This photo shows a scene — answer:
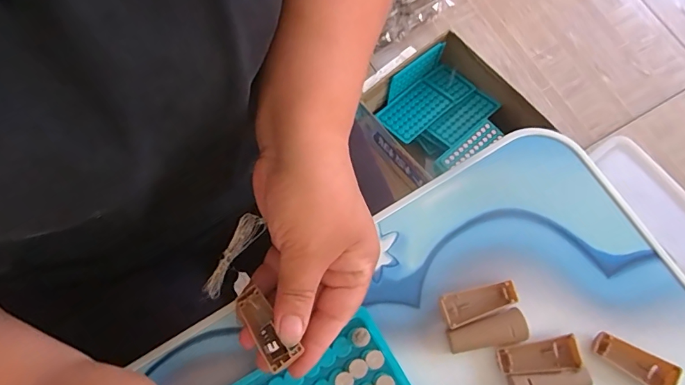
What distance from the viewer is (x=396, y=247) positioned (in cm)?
29.7

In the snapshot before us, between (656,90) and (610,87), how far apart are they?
85 millimetres

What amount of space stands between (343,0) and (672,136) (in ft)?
3.076

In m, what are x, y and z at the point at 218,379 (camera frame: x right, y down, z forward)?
(-0.079, 0.119, 0.270)

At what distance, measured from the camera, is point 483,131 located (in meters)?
0.787

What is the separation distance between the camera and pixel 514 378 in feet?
0.864

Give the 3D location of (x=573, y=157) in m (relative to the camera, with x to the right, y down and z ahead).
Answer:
(0.168, -0.025, 0.316)

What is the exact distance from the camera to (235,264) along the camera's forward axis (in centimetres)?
30.3

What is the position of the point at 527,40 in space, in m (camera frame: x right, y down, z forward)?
(0.405, -0.332, 0.965)

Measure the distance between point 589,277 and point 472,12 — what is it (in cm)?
83.0

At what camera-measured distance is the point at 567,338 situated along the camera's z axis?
0.273 meters

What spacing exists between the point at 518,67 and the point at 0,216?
945 mm

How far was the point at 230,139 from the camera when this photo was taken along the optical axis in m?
0.264

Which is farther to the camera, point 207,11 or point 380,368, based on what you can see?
point 380,368

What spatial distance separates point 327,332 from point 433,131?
64.0 cm

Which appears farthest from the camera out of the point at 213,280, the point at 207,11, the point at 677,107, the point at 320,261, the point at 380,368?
the point at 677,107

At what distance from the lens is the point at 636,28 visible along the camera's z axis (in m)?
0.955

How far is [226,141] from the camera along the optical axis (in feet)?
0.862

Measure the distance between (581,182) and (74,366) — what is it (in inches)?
13.44

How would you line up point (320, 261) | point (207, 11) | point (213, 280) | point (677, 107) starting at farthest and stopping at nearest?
point (677, 107)
point (213, 280)
point (320, 261)
point (207, 11)

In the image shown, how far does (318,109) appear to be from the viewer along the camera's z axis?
0.237 meters

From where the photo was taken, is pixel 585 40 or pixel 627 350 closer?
pixel 627 350

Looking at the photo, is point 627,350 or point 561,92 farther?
point 561,92
